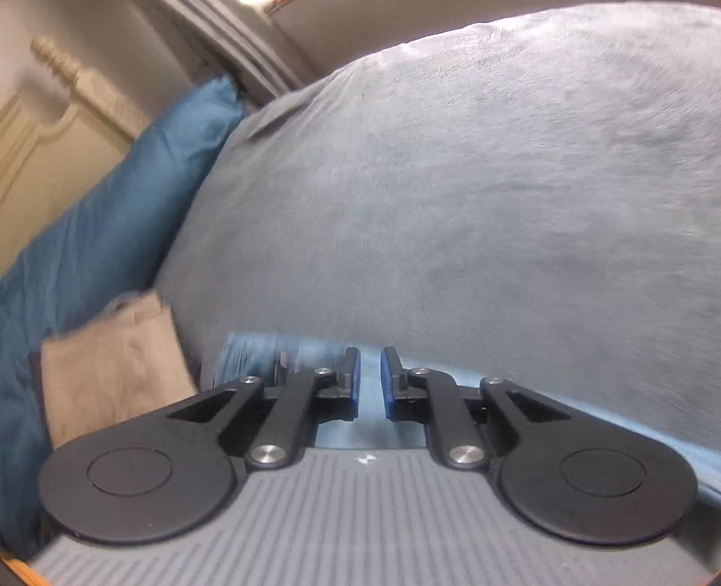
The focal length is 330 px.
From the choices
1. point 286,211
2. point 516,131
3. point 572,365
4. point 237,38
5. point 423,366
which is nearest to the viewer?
point 572,365

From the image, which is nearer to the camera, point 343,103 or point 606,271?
point 606,271

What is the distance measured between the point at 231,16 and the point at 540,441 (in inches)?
53.85

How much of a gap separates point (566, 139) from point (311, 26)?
4.022ft

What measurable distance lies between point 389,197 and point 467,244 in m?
0.099

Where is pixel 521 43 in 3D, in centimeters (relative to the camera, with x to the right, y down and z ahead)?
(19.8, -29.7, 31.2)

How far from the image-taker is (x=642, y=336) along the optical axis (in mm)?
139

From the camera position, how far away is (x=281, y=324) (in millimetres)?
303

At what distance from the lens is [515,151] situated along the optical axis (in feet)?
0.806

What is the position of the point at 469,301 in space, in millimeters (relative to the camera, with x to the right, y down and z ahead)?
(69, 16, 213)

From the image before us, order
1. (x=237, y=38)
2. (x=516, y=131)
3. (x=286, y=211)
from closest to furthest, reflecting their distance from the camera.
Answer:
1. (x=516, y=131)
2. (x=286, y=211)
3. (x=237, y=38)

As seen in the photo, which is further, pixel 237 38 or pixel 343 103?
pixel 237 38

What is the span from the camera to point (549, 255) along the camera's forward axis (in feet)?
0.636

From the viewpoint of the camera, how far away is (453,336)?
207mm

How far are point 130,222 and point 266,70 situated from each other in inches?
32.26

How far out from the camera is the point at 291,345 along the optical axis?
27.8 centimetres

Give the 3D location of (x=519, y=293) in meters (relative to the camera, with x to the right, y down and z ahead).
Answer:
(0.097, 0.010, 0.195)

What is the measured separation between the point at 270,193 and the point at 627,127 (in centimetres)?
42.3

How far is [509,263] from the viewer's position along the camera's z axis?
208 millimetres

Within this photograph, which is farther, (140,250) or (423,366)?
(140,250)

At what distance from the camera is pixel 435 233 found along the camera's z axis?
0.253 meters

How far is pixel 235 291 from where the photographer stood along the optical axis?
37.5cm

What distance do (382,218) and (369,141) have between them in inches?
5.04
